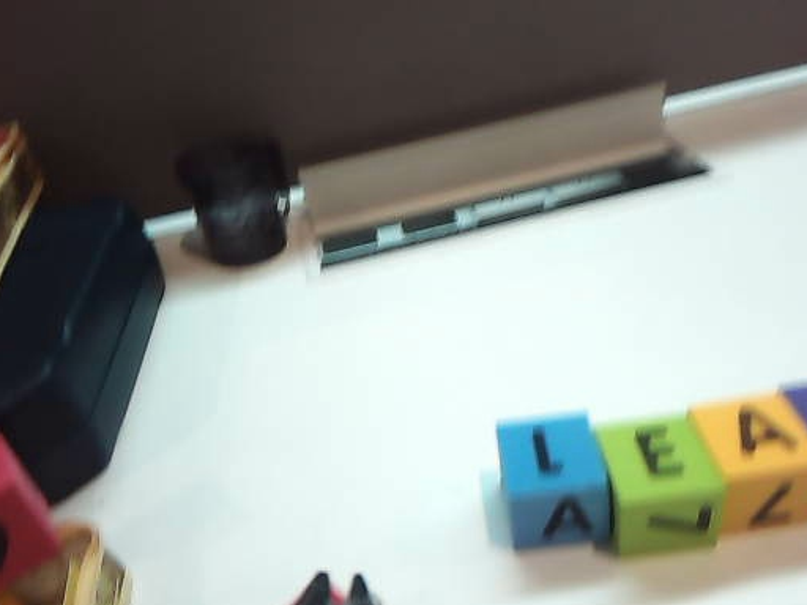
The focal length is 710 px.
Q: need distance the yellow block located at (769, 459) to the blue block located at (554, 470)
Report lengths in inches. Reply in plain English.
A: The distance from the yellow block located at (769, 459) to the blue block located at (554, 470) is 4in.
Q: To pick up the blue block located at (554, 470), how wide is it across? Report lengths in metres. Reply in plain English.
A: To grasp the blue block located at (554, 470), the gripper must open about 0.05m.
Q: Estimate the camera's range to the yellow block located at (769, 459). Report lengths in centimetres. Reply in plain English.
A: The camera sees the yellow block located at (769, 459) at a depth of 34cm.
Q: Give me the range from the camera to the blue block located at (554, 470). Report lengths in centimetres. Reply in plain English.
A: The distance from the camera to the blue block located at (554, 470) is 36cm.
